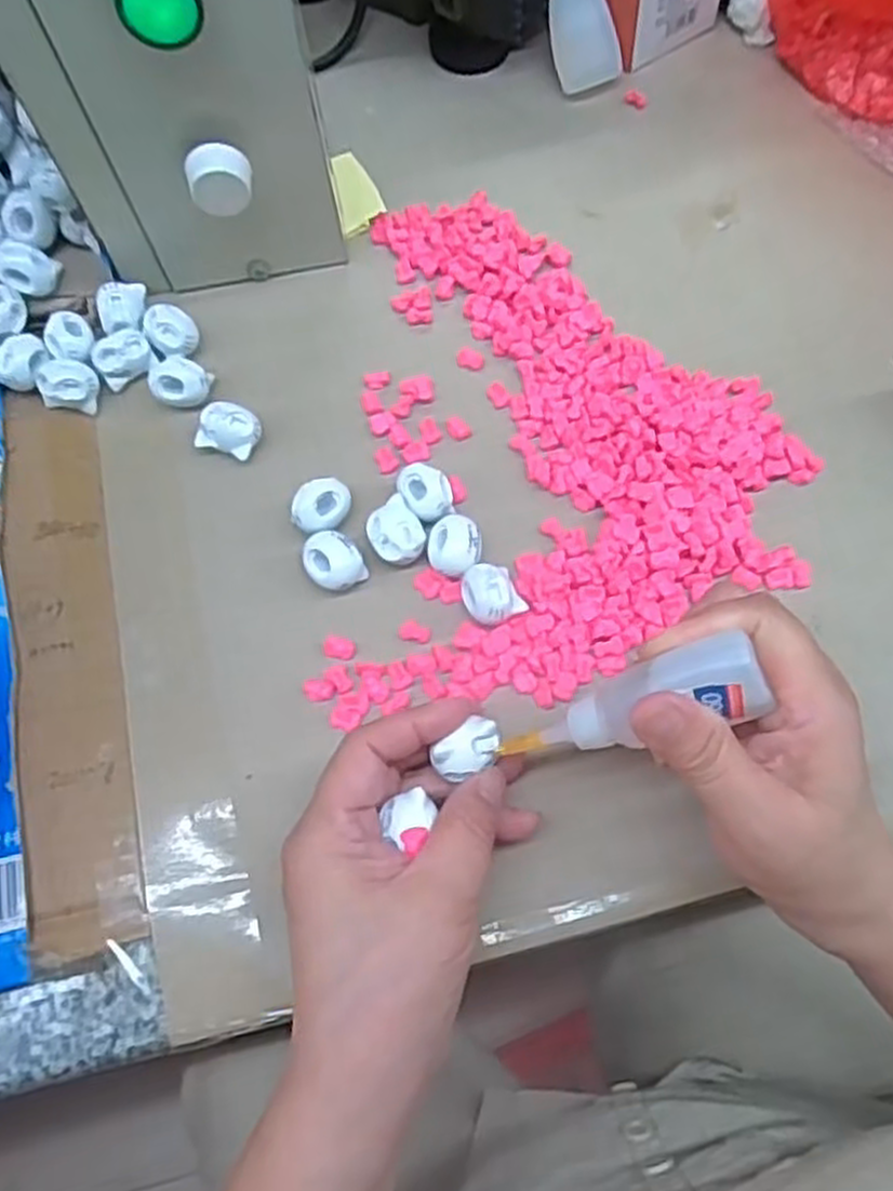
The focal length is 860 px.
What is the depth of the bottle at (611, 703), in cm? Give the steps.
Edge pixels: (503, 756), (760, 664)
Physical size: about 8.8 cm
Apparent size = sqrt((760 - 503)^2 + (756 - 664)^2) = 273 px
Depth = focal length * physical size / apparent size = 860 * 8.8 / 273 = 27.7 cm
